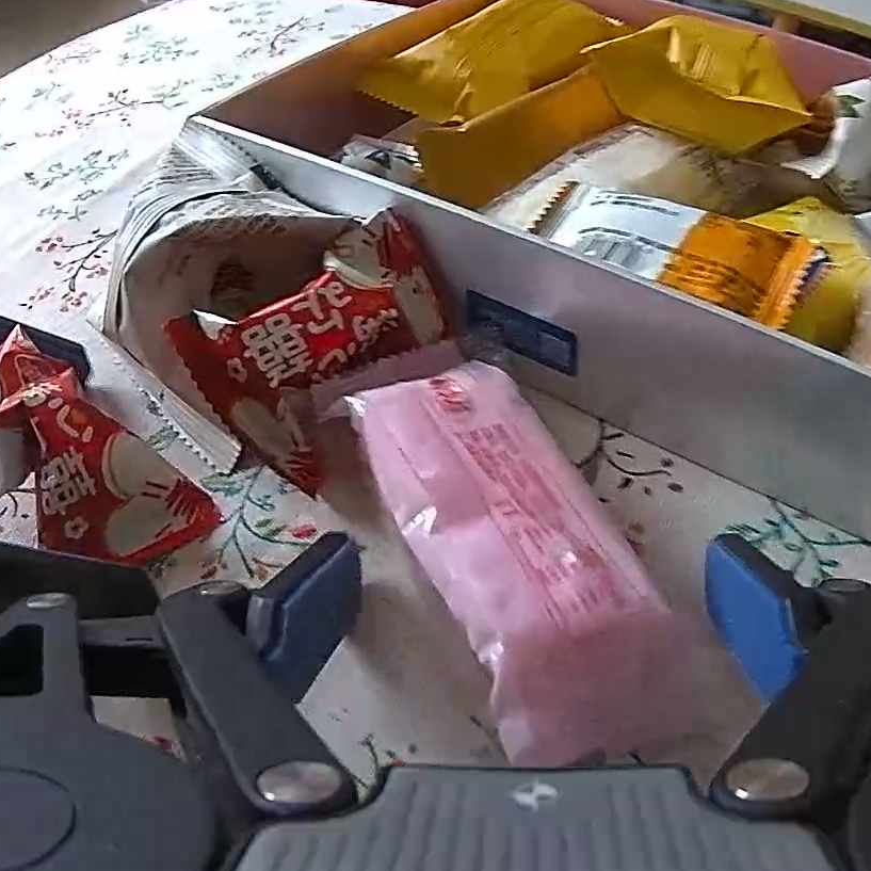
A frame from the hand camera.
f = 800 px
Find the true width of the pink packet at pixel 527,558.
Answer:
3.1 centimetres.
